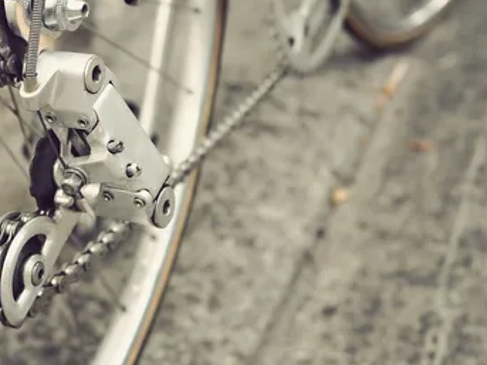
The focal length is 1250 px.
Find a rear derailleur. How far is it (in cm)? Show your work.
Pixel: (73, 179)
Endpoints: (4, 321), (115, 80)
Span in the image = √((115 - 4)² + (321 - 80)²) = 265 px
Physical span ≈ 12.0 cm
Depth = focal length × physical span / span in the image = 1250 × 12.0 / 265 = 56.6 cm
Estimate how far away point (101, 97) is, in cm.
55.3
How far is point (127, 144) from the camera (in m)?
0.568
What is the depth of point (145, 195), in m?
0.574
